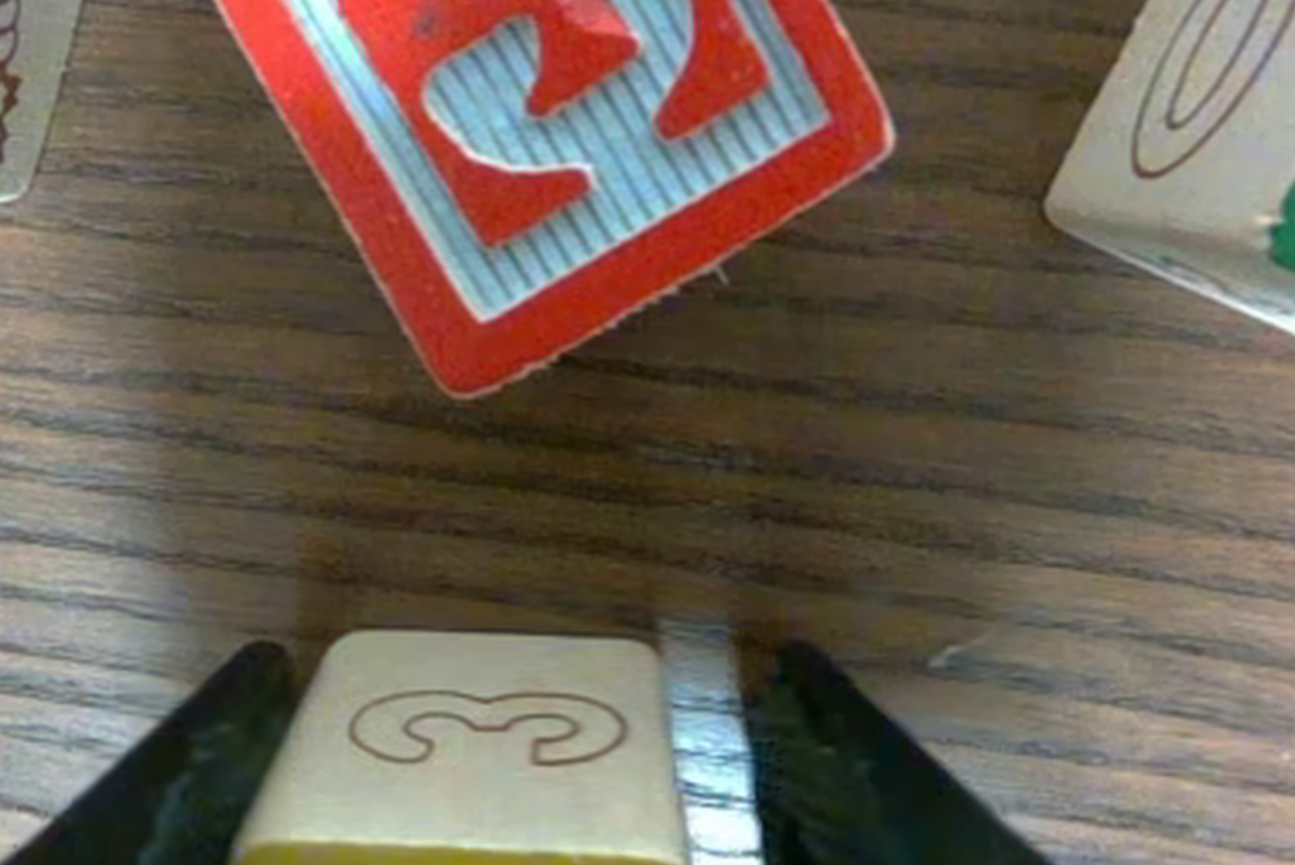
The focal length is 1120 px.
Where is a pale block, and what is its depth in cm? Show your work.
Pixel: (466, 808)
Edges: (268, 781), (674, 781)
Span in pixels = 674 - 268 = 406 px
Real span ≈ 2.8 cm
Depth = focal length · real span / span in pixels = 1120 · 2.8 / 406 = 7.7 cm
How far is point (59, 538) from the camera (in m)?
0.098
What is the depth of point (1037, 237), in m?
0.090
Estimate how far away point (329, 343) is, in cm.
9.4
